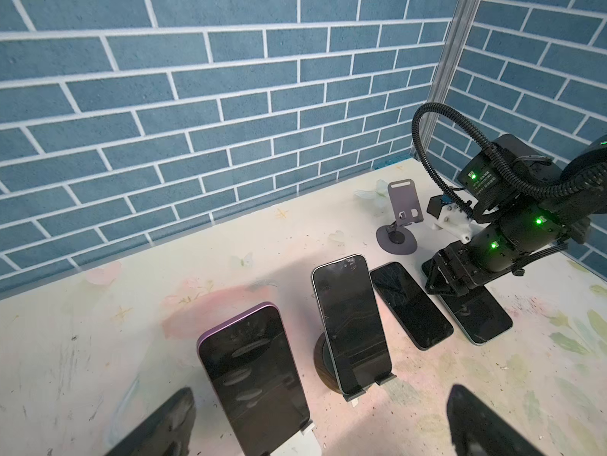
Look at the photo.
the purple phone near 243,350 side-to-side offset: 6.5 cm to the left.
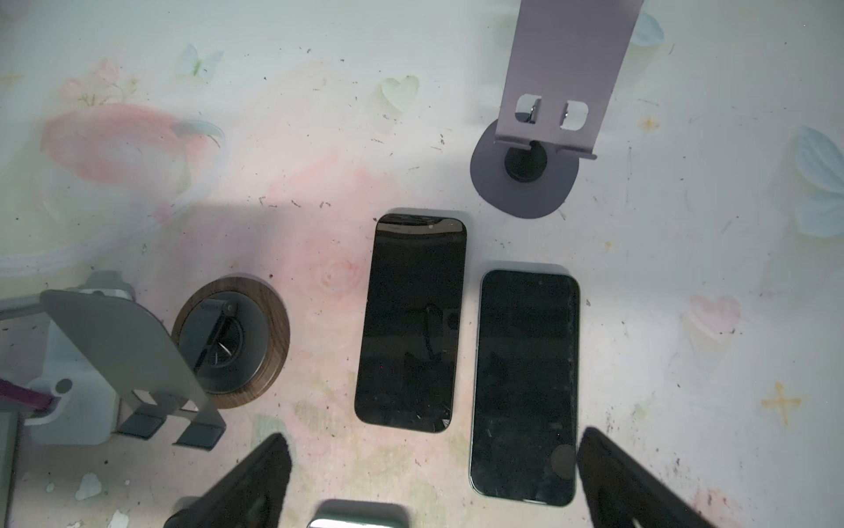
the smartphone near 414,298 side-to-side offset: 1.0 cm to the left.
